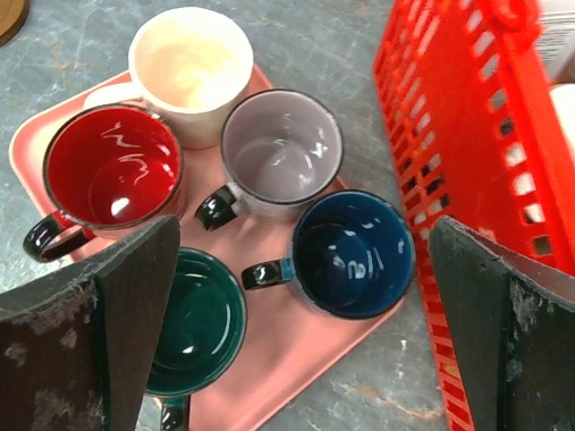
<question>Is the red basket @ (463, 86) currently left of the gripper?</question>
<answer>no</answer>
<question>Determine whether the gripper lies to the right or left of the red mug @ (112, 160) in image coordinates.</question>
<answer>right</answer>
<question>With respect to the cream mug @ (191, 53), what is the relative position of the red mug @ (112, 160) along the camera's left/right, up/down and forward/back axes? Measure in cm. Positive means right and up and forward.</question>
<answer>-6.4, -8.6, 0.0</answer>
<question>Would the gripper's fingertips stop short of the green mug @ (205, 314) on a forward move of 2 cm?</question>
<answer>yes</answer>
<question>With the gripper not moving, is it right or left that the green mug @ (205, 314) must go in the image to align with it?</question>
<answer>right</answer>
<question>Is the cream mug @ (191, 53) to the left or right of the pink tray @ (294, 343) in the image?</question>
<answer>left</answer>
<question>On screen, relative to the pink tray @ (294, 343), is the red mug @ (112, 160) up or down?</question>
<answer>up</answer>
<question>Does the gripper undershoot the red basket @ (463, 86) with its fingertips when it advances 18 cm in its pointing direction?</question>
<answer>no</answer>
